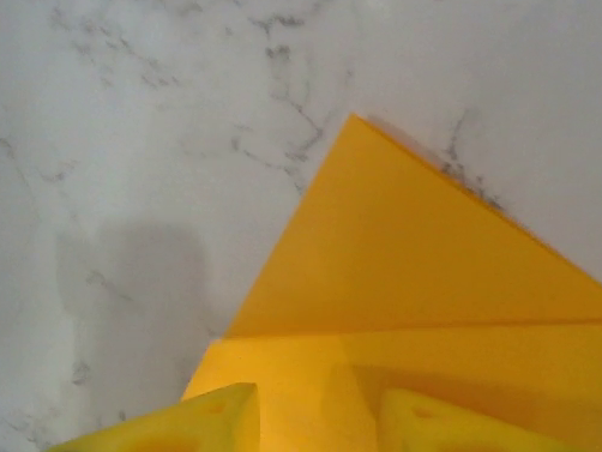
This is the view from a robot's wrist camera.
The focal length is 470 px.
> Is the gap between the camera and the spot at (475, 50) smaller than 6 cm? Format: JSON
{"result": false}
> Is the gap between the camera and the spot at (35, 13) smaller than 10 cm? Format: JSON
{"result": false}
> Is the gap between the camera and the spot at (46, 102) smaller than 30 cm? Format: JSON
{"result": true}
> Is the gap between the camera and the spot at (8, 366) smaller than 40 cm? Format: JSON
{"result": true}
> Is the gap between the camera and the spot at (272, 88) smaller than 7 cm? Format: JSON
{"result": false}
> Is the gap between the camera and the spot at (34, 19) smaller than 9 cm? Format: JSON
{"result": false}
